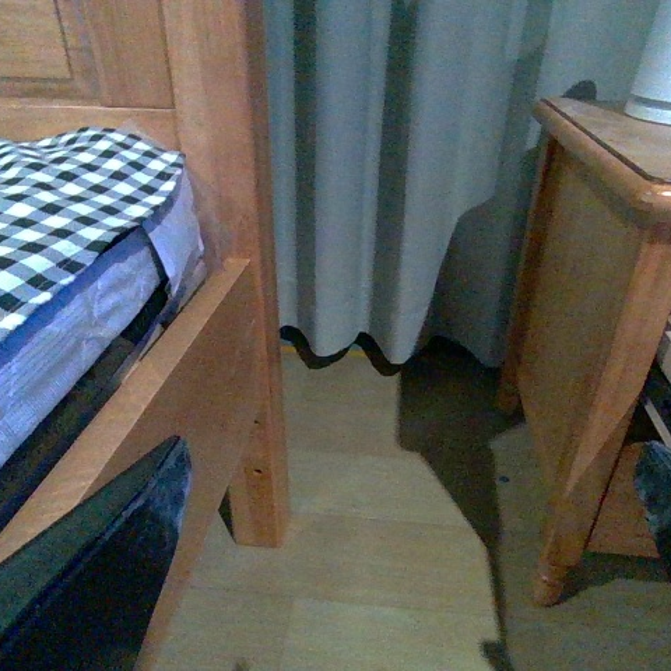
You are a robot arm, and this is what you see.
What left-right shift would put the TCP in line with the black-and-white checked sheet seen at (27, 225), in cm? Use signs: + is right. -18.1
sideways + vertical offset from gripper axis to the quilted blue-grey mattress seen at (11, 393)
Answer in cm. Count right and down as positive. [-15.9, 6.8]
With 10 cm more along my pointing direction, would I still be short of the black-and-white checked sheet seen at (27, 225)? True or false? True.
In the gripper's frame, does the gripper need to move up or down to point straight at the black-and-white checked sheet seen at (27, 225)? down
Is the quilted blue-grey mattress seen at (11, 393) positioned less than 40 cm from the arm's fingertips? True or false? True.
